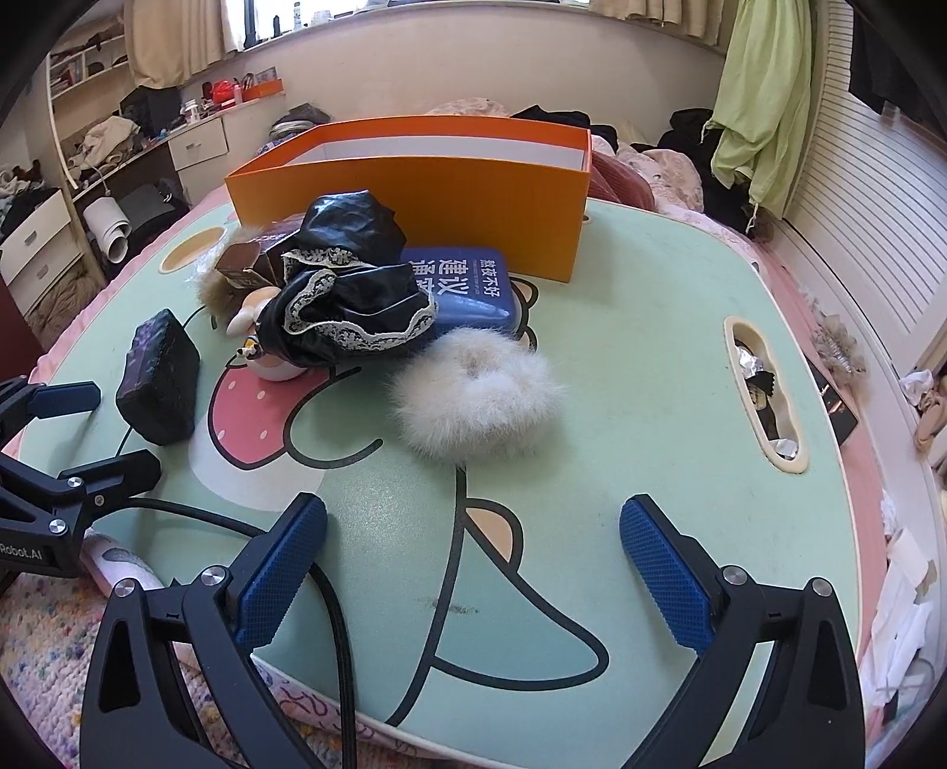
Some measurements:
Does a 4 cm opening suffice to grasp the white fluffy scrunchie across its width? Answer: No
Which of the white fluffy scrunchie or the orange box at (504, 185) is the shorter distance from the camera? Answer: The white fluffy scrunchie
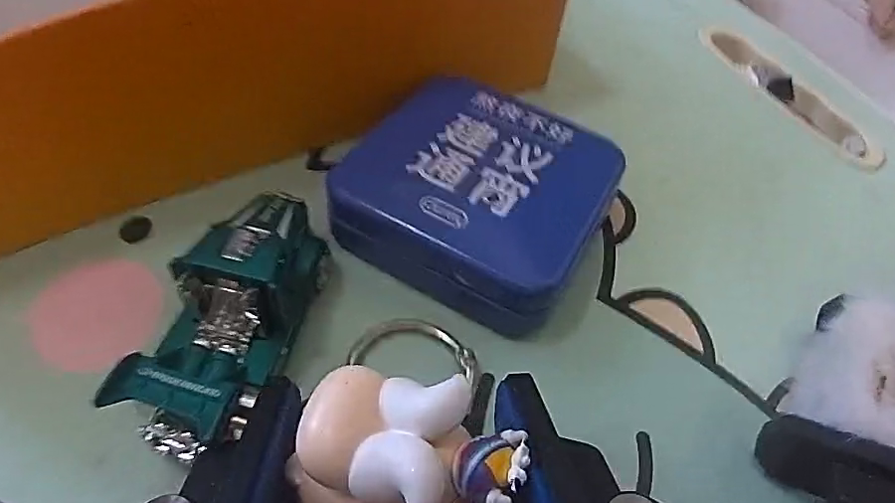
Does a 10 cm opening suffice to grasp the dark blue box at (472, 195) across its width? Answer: Yes
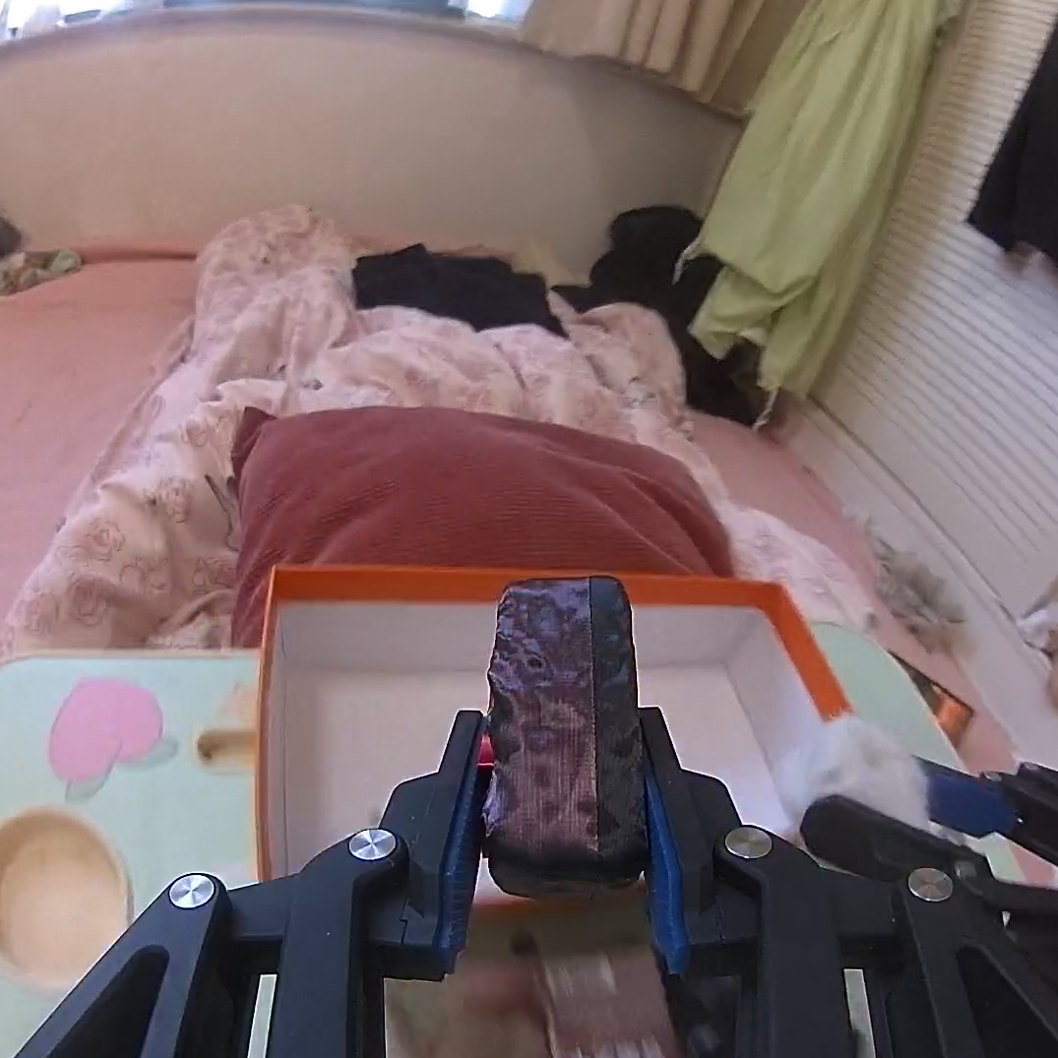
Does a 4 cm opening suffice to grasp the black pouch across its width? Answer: Yes
